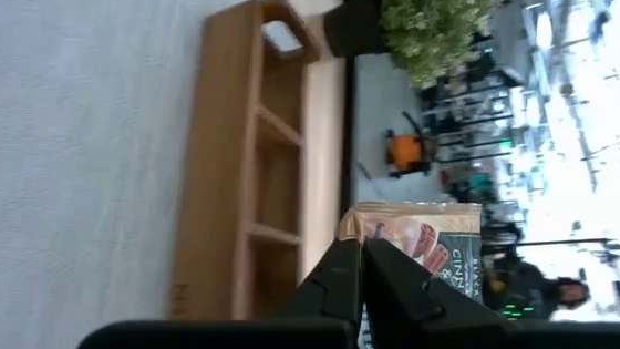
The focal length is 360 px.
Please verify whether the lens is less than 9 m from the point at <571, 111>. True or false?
True
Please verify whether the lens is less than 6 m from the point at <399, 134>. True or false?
True
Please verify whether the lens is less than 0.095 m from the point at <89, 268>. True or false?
False
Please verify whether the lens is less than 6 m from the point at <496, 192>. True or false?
True
